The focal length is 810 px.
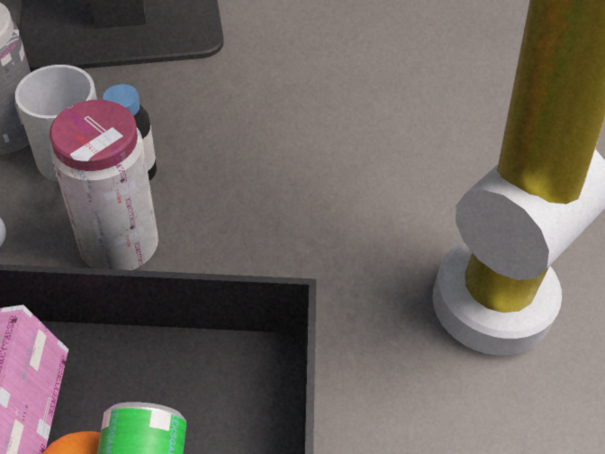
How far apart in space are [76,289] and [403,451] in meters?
0.277

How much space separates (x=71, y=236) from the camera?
28.20 inches

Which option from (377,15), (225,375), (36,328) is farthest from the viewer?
(377,15)

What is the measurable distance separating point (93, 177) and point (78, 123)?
0.043 metres

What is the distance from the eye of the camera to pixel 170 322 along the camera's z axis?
25.78 inches

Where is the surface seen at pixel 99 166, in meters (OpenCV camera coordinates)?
(-0.148, -0.044, 0.585)

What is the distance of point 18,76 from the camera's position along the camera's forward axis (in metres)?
0.718

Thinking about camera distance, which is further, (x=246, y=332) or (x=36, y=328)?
(x=246, y=332)

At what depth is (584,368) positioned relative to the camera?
0.657m

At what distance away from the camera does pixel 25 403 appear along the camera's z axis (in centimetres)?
55.4

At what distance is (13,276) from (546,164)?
0.392m

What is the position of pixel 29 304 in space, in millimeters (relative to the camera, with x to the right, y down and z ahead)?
(-218, 61, 638)

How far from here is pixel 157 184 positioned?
758mm

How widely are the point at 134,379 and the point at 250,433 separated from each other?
102 millimetres

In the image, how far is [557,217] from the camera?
541 mm

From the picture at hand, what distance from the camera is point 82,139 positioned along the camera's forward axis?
0.589 meters
